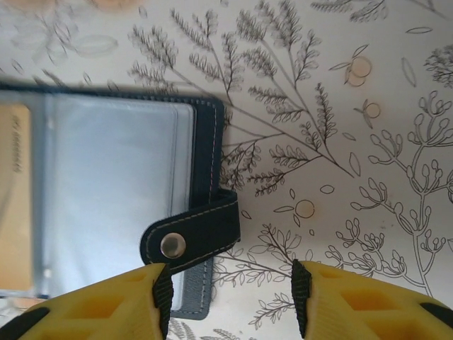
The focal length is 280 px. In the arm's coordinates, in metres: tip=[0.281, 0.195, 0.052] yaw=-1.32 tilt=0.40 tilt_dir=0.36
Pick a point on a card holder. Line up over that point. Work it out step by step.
Card holder: pixel (79, 127)
Spot straight below the gripper: (234, 248)
Offset right in the image ≈ -0.073 m
Offset up in the image ≈ 0.056 m
Image right, in the arm's axes = (cos(yaw), sin(yaw)) = (cos(-1.32), sin(-1.32)) = (0.248, -0.969)
Image up, in the arm's axes = (-sin(yaw), cos(yaw)) = (0.969, 0.248)
Move = offset right · image right + offset up · image up = -0.073 · (0.248, -0.969) + 0.056 · (0.969, 0.248) = (0.036, 0.085) m
Goal = tip + move = (0.281, 0.195) + (0.036, 0.085) = (0.317, 0.280) m
Distance to move = √(0.036² + 0.085²) = 0.092 m
Lined up already (within 0.02 m)? 0.092 ≥ 0.02, so no
